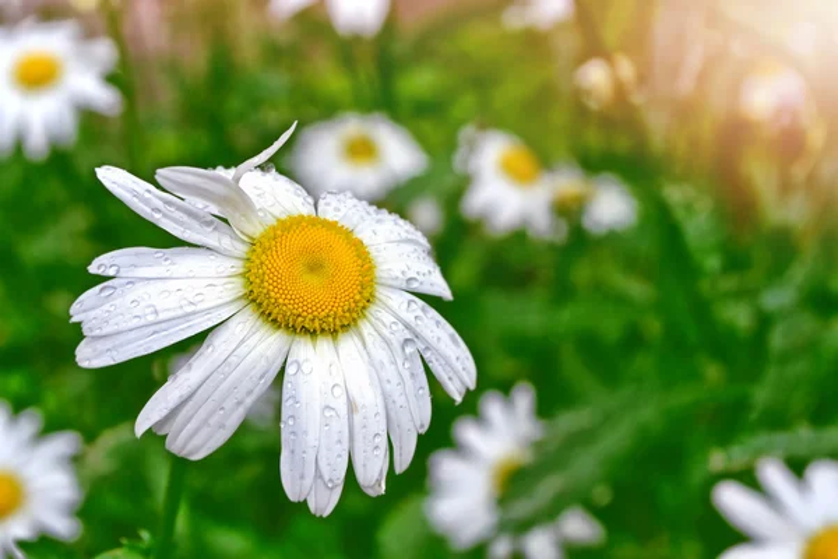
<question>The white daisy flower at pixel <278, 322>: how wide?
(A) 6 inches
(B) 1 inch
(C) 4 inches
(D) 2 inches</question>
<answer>(D) 2 inches</answer>
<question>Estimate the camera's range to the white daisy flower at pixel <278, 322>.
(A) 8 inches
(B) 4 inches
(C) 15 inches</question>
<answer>(A) 8 inches</answer>
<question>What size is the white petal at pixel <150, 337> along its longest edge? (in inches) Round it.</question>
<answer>1 inch</answer>
